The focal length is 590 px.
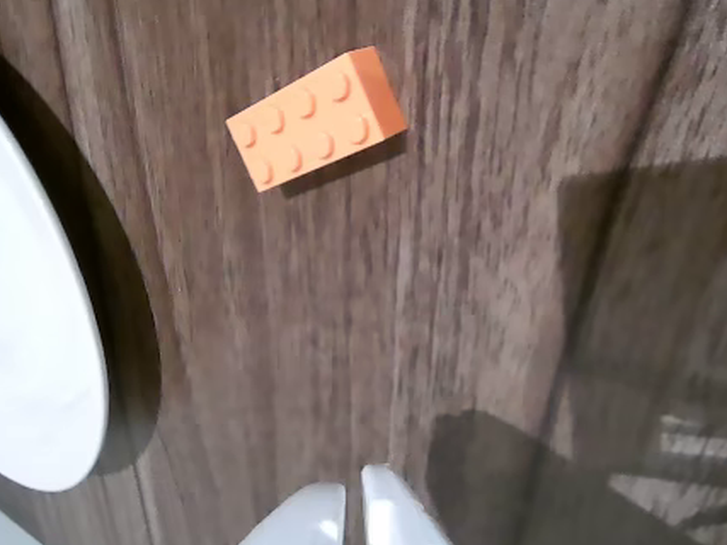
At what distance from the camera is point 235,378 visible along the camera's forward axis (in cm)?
16.8

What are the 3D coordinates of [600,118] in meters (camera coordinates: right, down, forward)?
(0.036, -0.024, 0.098)

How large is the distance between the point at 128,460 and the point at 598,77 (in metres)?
0.205

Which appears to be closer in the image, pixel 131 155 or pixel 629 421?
pixel 629 421

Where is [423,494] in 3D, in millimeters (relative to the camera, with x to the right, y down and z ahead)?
(14, 54, 146)

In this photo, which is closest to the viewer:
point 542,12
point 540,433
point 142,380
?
point 542,12

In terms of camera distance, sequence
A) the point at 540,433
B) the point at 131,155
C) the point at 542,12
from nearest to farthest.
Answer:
1. the point at 542,12
2. the point at 540,433
3. the point at 131,155

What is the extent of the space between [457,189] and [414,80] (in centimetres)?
2.1

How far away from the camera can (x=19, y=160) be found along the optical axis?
0.146 metres

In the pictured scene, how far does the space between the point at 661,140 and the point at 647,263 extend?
2.0 centimetres

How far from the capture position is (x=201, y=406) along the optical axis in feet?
0.596

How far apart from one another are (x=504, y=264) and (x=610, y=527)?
0.056m

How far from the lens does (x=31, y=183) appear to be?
0.487 ft

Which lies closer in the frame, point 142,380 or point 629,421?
point 629,421

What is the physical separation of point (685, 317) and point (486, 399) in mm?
40

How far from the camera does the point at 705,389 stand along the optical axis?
105mm

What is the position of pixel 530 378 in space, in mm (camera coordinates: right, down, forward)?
(32, 21, 120)

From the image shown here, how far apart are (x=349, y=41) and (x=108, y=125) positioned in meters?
0.081

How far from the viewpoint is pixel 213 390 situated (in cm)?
17.5

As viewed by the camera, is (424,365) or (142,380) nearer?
(424,365)

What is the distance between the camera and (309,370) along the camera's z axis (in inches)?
5.94

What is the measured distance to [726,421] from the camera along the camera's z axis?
105mm

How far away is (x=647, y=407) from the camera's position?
11.1 cm
